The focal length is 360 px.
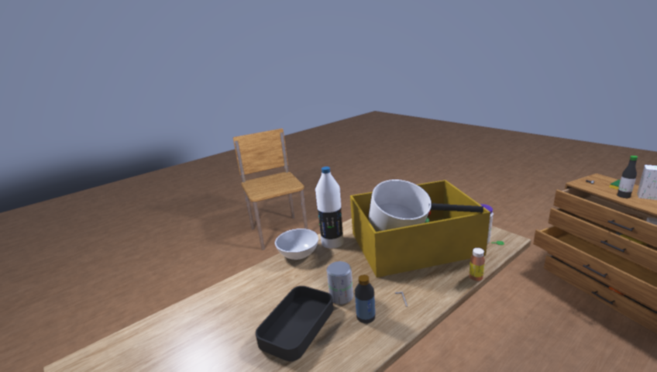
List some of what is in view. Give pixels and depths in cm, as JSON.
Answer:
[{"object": "tray", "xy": [294, 322], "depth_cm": 103.3}, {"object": "can", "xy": [340, 282], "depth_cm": 105.3}, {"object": "bottle", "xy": [476, 265], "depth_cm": 111.4}]

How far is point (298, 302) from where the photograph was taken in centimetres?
110.9

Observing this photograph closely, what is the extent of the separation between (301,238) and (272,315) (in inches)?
16.60

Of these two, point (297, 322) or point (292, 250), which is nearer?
point (297, 322)

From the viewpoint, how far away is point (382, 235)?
3.720ft

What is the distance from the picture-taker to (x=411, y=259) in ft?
3.913

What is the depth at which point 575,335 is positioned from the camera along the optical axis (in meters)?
1.883

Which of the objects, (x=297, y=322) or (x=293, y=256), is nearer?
(x=297, y=322)

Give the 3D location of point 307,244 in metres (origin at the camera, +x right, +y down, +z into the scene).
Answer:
(-0.079, 0.226, 1.391)

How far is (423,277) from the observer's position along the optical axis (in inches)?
46.14

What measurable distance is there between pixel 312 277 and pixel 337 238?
0.667 ft

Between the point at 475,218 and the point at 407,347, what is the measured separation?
1.592 feet

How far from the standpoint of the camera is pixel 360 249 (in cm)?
135.5

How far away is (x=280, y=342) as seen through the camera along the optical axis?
96.9cm

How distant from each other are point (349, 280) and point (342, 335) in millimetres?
157

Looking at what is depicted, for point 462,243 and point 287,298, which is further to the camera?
point 462,243

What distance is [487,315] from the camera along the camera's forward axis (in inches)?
81.12

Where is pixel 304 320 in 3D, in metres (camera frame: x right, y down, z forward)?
(-0.068, 0.387, 1.038)
